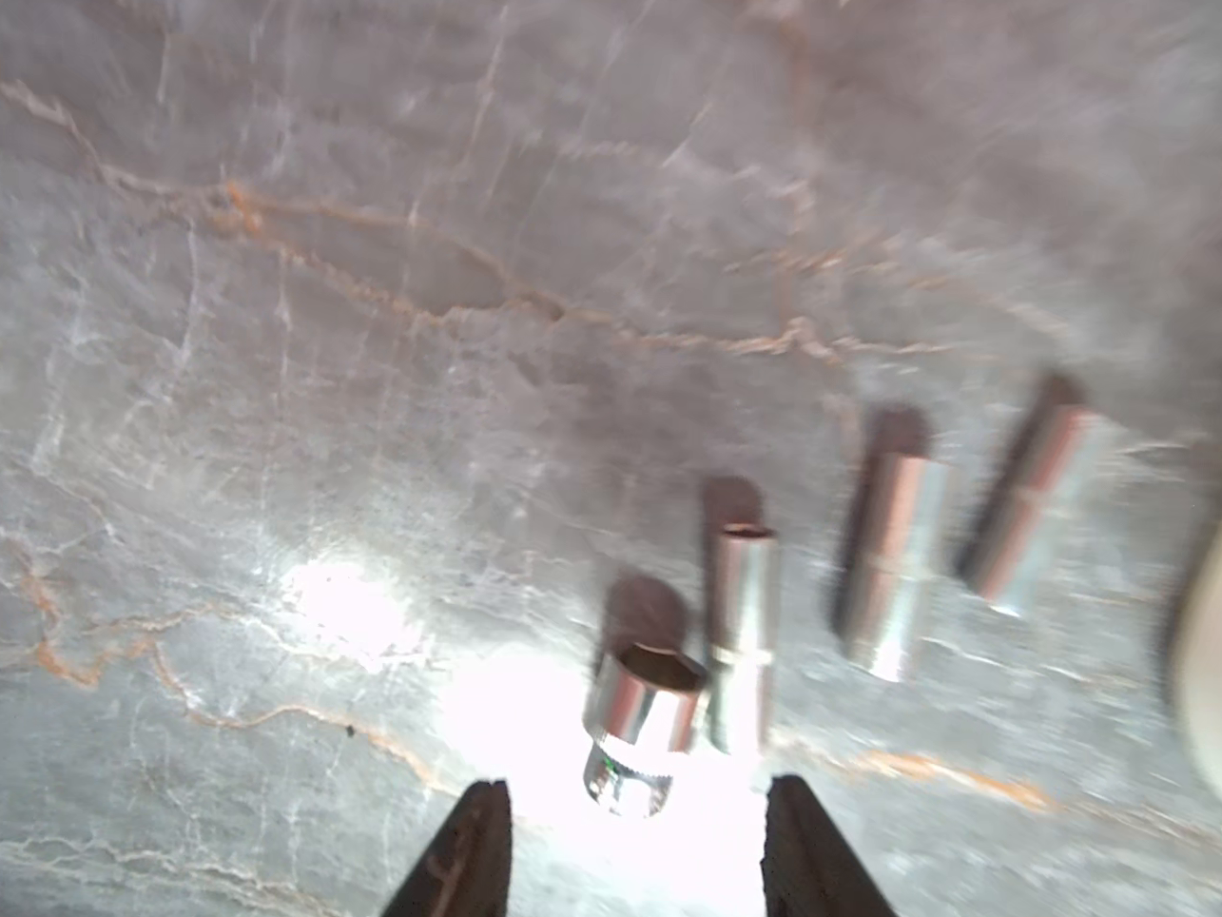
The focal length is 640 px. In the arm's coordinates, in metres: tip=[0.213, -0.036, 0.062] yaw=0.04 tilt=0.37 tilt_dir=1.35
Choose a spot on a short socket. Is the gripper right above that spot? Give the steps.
Short socket: pixel (642, 731)
Where the gripper would land: (614, 660)
Offset right in the image ≈ 0.006 m
Offset up in the image ≈ -0.010 m
Image right, in the arm's axes = (cos(yaw), sin(yaw)) = (cos(0.04), sin(0.04)) = (0.999, 0.040)
Image up, in the arm's axes = (-sin(yaw), cos(yaw)) = (-0.040, 0.999)
Move = offset right * image right + offset up * image up = 0.006 * (0.999, 0.040) + (-0.010) * (-0.040, 0.999) = (0.006, -0.010) m
New position = tip + move = (0.213, -0.036) + (0.006, -0.010) = (0.219, -0.046) m
Length of the move = sqrt(0.006^2 + (-0.010)^2) = 0.012 m
Lined up (within 0.02 m)? 0.012 < 0.02, so yes
